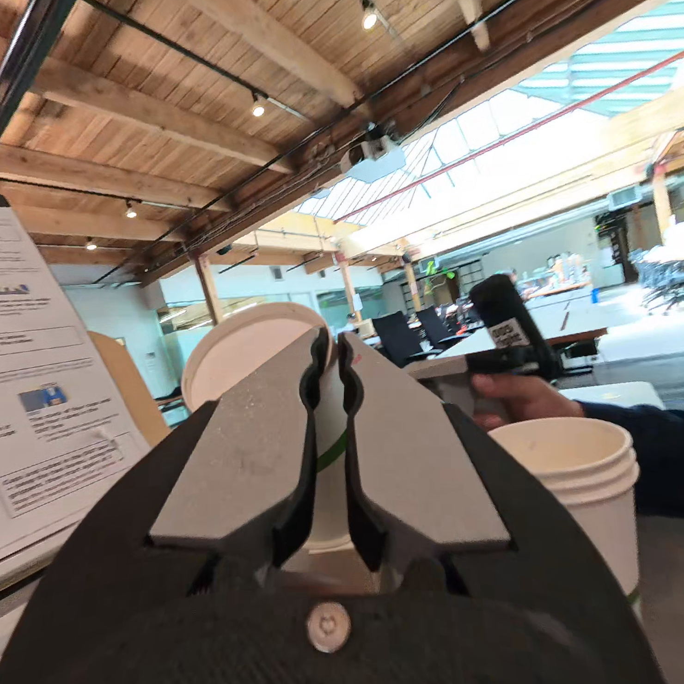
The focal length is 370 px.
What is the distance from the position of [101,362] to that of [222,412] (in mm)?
456

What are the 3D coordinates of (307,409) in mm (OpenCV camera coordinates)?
(-9, 18, 92)

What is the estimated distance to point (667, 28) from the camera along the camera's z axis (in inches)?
165.72

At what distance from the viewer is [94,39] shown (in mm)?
2792

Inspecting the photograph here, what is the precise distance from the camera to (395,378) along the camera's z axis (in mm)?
104

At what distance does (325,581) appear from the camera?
0.180 meters

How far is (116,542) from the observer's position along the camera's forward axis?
60 millimetres

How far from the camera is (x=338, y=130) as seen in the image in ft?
15.355

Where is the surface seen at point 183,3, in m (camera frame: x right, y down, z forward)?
(-1.099, -2.301, 2.715)

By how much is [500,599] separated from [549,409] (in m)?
0.313

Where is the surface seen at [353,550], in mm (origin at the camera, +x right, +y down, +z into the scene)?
(5, 94, 160)

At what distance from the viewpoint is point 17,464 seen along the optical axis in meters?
0.339

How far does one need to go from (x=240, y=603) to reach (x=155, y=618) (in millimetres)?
11

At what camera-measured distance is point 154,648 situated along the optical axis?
0.044 metres

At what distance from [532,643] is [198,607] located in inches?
1.76

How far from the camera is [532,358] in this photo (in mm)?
339

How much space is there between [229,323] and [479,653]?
14.3 centimetres

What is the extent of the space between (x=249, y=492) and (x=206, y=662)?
0.094 ft
